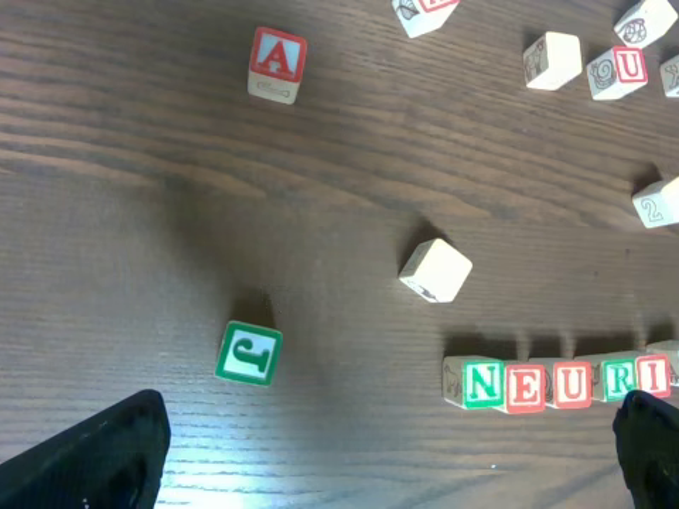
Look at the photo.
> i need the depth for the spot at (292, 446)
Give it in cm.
28.2 centimeters.
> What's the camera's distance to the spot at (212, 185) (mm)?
290 millimeters.
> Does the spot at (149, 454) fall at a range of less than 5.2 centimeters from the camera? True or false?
False.
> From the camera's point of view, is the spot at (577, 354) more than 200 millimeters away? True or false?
True.
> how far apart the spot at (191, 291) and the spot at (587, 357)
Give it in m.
0.280 meters.
